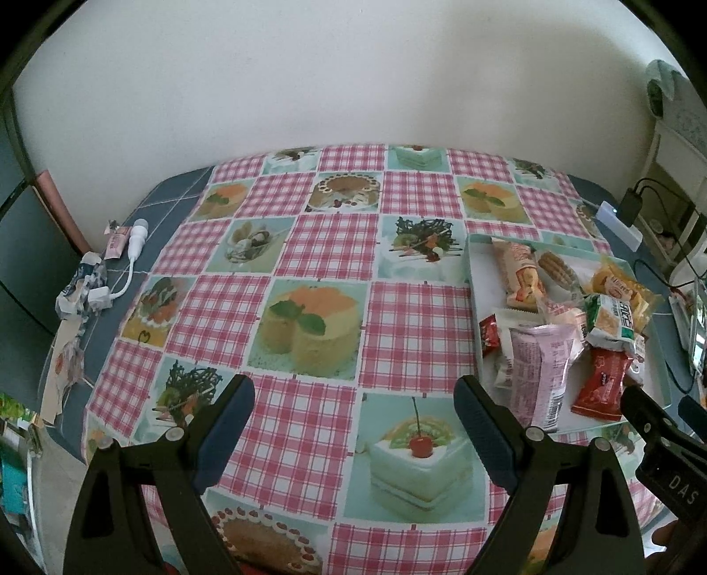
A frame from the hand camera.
Checking: how far is pixel column 556, row 430 from my camera right now? Round it.
Roughly 18cm from the viewpoint.

Would you say pixel column 417, row 276 or the pink packet seen at column 541, row 372 is farther from the camera?
That would be pixel column 417, row 276.

Looking at this photo, what's the depth of pixel column 249, row 128? Round it.
About 50cm from the camera.

depth from camera for pixel column 435, row 489
Round it.
It's 17cm away.

For this image, determine the depth of pixel column 331, row 350. Round it.
26cm.

How much farther away does pixel column 339, row 123 sit than pixel column 348, row 504? Round it.
30cm more distance.

